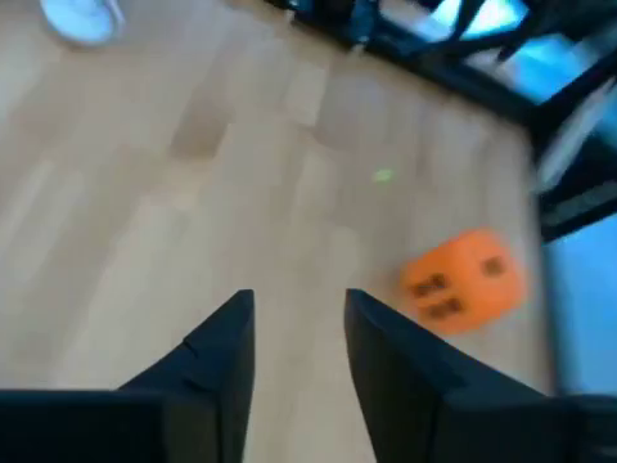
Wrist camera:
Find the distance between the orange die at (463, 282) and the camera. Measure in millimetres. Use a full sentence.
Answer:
The orange die at (463, 282) lies at roughly 383 mm from the camera.
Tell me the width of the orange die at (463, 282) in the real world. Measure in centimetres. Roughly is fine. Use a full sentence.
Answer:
In reality, the orange die at (463, 282) is 11 cm wide.
